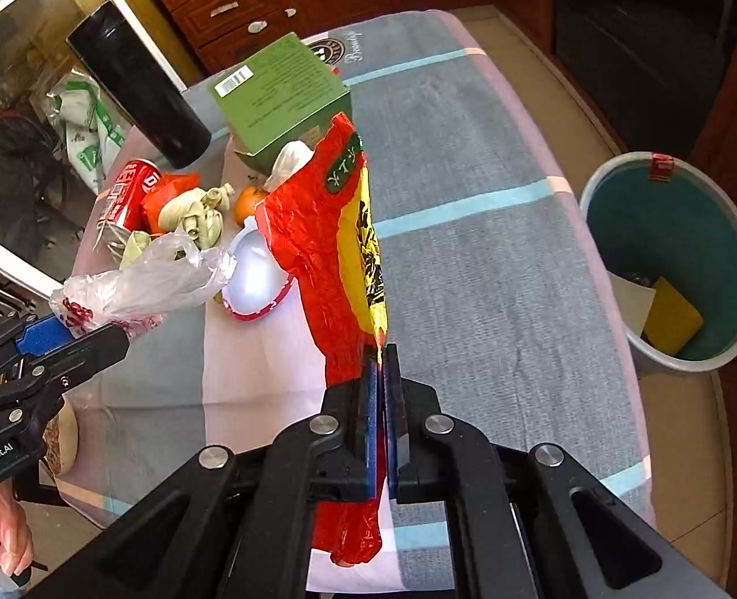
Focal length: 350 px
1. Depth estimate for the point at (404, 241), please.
Estimated at 9.7in.
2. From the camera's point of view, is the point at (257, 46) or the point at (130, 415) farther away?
Farther: the point at (257, 46)
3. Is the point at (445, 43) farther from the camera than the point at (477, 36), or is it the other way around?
My answer is the point at (477, 36).
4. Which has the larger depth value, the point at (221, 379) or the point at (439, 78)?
The farther one is the point at (439, 78).
